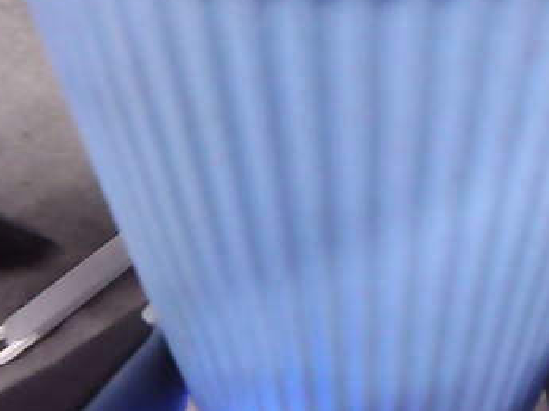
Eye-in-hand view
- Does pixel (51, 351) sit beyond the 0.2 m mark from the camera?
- Yes.
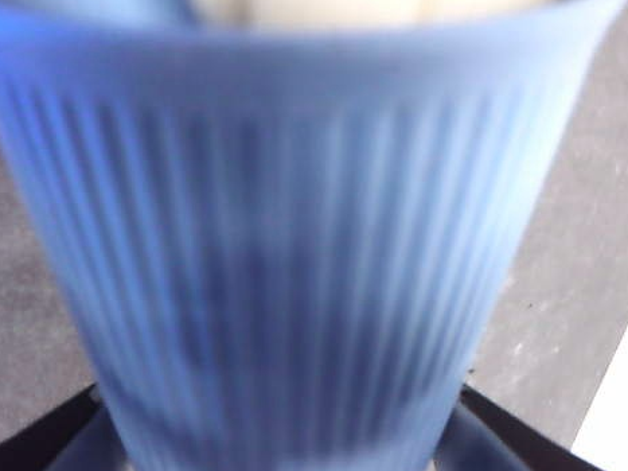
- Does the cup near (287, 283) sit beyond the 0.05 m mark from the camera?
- Yes.
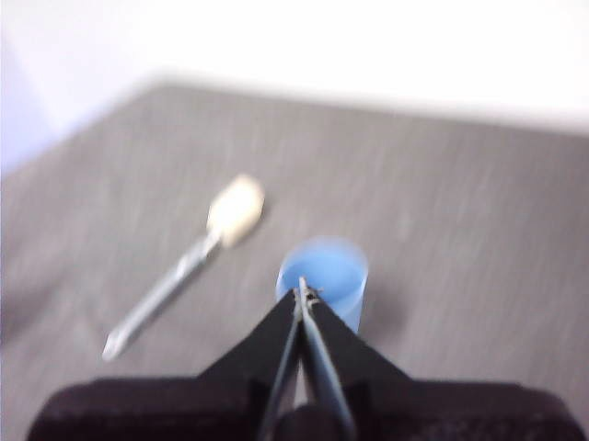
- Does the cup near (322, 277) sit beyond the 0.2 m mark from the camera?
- Yes.
